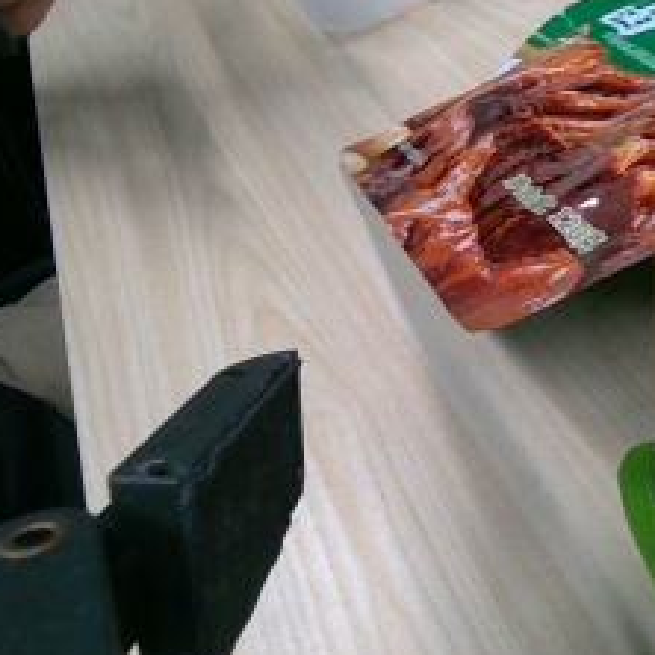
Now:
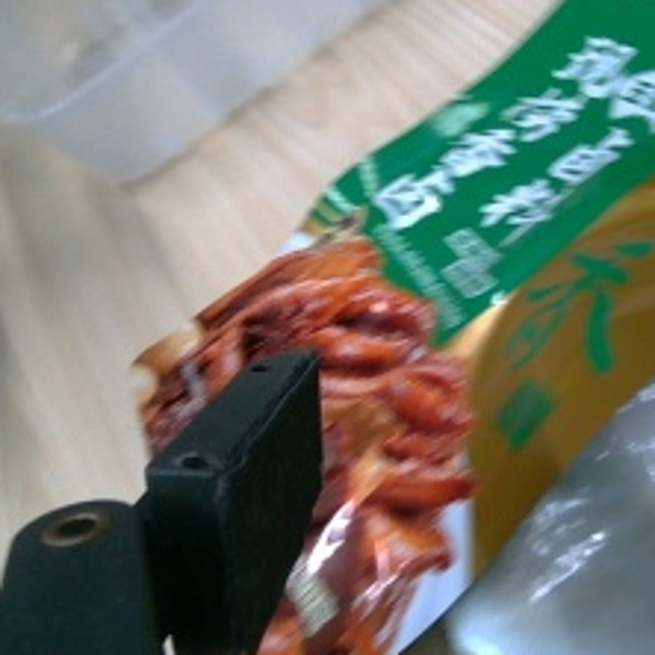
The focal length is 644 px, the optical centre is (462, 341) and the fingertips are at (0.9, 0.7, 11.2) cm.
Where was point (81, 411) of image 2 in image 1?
[285, 188]
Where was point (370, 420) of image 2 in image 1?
[620, 131]
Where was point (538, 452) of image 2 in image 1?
out of view
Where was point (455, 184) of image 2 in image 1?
out of view
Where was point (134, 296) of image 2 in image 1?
[341, 109]
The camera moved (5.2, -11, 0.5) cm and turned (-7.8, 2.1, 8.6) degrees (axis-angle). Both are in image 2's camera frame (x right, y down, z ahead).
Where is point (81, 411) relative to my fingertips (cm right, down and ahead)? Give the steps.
Match in image 1: (285, 188)
Lens distortion: small
Corrected for the turn = (285, 188) rotated by (7.8, -2.1, -8.6) degrees = (223, 122)
Shift in y = 122 - 411 = -289 px
Pixels from centre = 122 - 341 = -219 px
Depth = (focal length * move down - pixels from centre * move ahead) / shift = (644 * (-11) - (-219) * 0.5) / (-289) = (-7084 - (-109.5)) / (-289) = -6974.5 / (-289) = 24.1 cm
Right of the camera = (x - centre x) * depth / focal length = (81 - 462) * 24.1 / 644 = -14.3 cm
Down from the camera = (y - centre y) * depth / focal length = (411 - 341) * 24.1 / 644 = 2.6 cm
From the fingertips = (right, down, depth) - fingertips = (-14.3, 2.6, 24.1) - (0.9, 0.7, 11.2) = (-15.2, 1.9, 12.9) cm
Would the fingertips close on that exact spot? no
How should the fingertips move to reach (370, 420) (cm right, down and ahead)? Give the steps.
Match in image 1: (620, 131)
Lens distortion: small
Corrected for the turn = (620, 131) rotated by (7.8, -2.1, -8.6) degrees = (562, 10)
Shift in y = 10 - 420 = -410 px
Pixels from centre = 10 - 341 = -331 px
Depth = (focal length * move down - pixels from centre * move ahead) / shift = (644 * (-11) - (-331) * 0.5) / (-410) = (-7084 - (-165.5)) / (-410) = -6918.5 / (-410) = 16.9 cm
Right of the camera = (x - centre x) * depth / focal length = (370 - 462) * 16.9 / 644 = -2.4 cm
Down from the camera = (y - centre y) * depth / focal length = (420 - 341) * 16.9 / 644 = 2.1 cm
From the fingertips = (right, down, depth) - fingertips = (-2.4, 2.1, 16.9) - (0.9, 0.7, 11.2) = (-3.3, 1.4, 5.7) cm
Would the fingertips close on that exact spot? no
